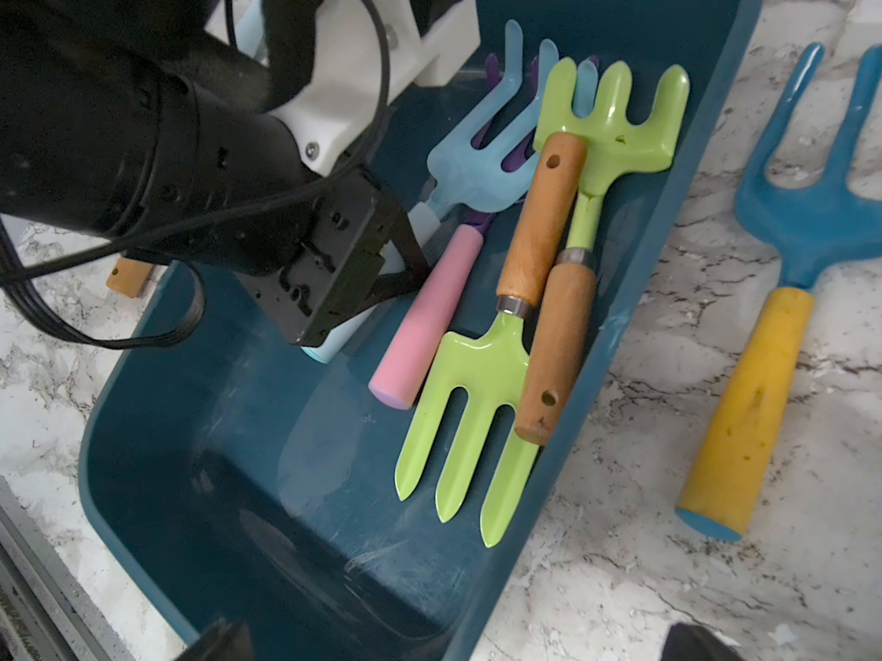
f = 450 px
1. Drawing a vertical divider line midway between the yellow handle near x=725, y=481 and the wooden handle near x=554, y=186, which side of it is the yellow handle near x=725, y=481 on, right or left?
Right.
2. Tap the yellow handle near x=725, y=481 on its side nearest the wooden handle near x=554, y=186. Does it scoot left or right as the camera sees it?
Right.
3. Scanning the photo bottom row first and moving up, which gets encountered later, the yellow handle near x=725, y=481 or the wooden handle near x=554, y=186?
The wooden handle.
